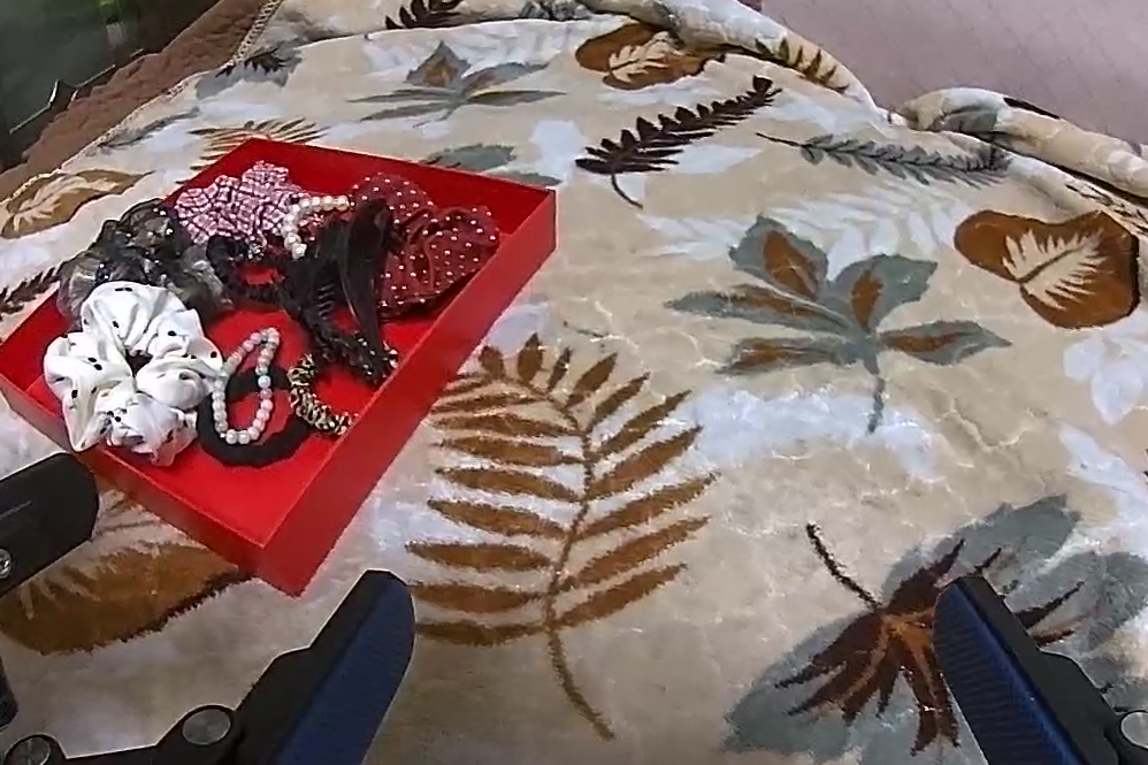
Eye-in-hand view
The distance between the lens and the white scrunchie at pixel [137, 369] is 240 mm.
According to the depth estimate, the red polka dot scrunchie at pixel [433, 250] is 325 mm from the camera.
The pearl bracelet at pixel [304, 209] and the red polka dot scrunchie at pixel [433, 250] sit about 107 mm from each other.
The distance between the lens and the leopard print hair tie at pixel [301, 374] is 268 mm.
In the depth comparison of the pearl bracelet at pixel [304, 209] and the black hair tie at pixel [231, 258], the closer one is the black hair tie.
